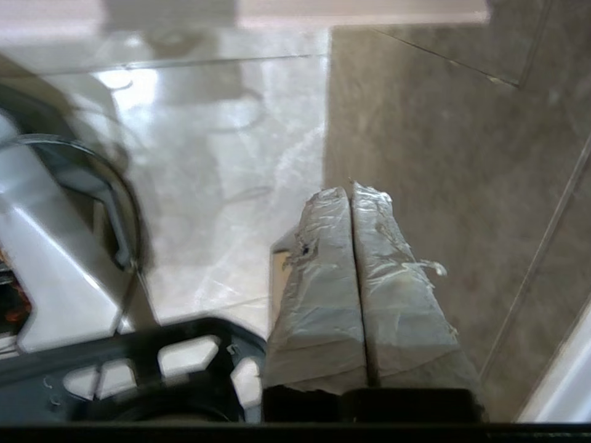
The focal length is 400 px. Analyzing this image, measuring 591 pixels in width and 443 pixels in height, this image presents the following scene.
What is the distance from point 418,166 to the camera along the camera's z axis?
20.43 inches

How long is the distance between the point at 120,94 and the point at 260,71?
239 mm

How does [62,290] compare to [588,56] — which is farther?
[62,290]

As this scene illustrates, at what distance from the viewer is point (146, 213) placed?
818mm

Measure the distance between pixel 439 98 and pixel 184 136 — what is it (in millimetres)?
476

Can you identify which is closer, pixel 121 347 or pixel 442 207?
pixel 121 347

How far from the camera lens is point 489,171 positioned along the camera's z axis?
1.309 feet

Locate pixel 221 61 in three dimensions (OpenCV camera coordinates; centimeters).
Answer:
(-12.5, -27.6, 68.2)

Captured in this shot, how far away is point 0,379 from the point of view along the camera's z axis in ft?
0.710

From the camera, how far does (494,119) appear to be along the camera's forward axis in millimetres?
379

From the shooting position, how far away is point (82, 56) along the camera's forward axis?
616mm

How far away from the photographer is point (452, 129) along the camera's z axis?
44.1 cm

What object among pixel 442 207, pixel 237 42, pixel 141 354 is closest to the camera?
pixel 141 354

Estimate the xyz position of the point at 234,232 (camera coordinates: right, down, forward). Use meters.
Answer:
(-0.140, 0.026, 0.923)

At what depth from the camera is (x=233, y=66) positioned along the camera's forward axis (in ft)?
2.272

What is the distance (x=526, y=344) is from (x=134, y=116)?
2.214 ft

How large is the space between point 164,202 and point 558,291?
0.699m
